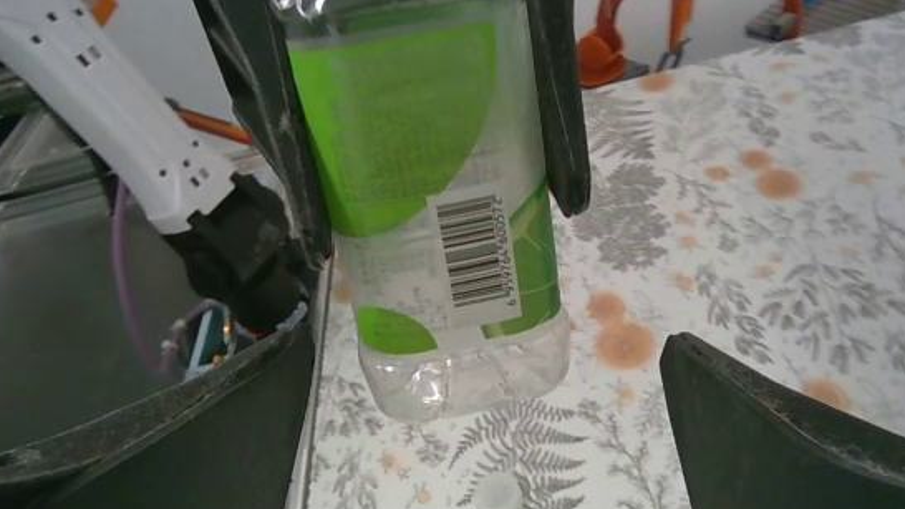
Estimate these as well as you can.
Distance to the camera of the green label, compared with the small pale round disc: closer.
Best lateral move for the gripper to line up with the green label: left.
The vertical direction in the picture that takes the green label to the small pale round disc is down.
